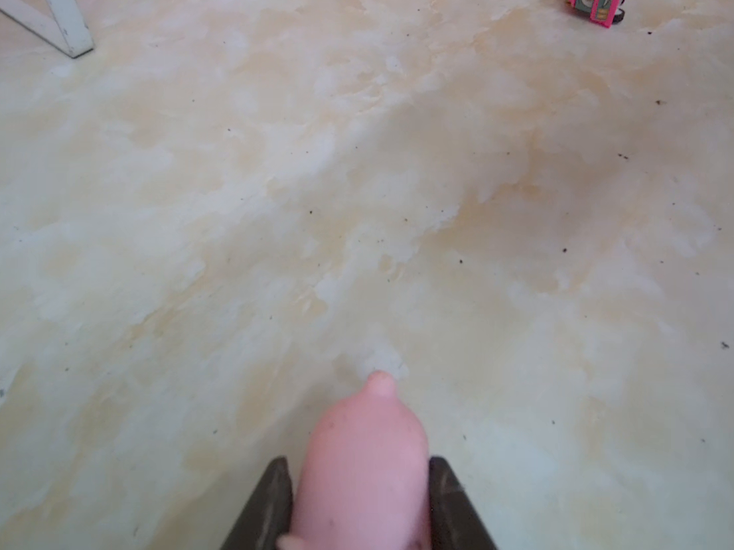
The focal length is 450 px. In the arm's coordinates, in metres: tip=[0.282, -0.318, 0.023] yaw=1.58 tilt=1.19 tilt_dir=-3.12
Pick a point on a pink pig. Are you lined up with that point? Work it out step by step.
Pink pig: pixel (360, 522)
Spot straight below the gripper: (353, 479)
Error right in the picture ~ 0.001 m
Error up in the picture ~ -0.010 m
Picture right, in the arm's axes = (cos(yaw), sin(yaw)) = (cos(1.58), sin(1.58)) = (-0.009, 1.000)
Picture up, in the arm's axes = (-sin(yaw), cos(yaw)) = (-1.000, -0.009)
Move = error right * picture right + error up * picture up = 0.001 * (-0.009, 1.000) + (-0.010) * (-1.000, -0.009) = (0.010, 0.001) m
Goal = tip + move = (0.282, -0.318) + (0.010, 0.001) = (0.292, -0.317) m
Distance to move = sqrt(0.010**2 + 0.001**2) = 0.010 m
Lined up (within 0.02 m)? 0.010 < 0.02, so yes
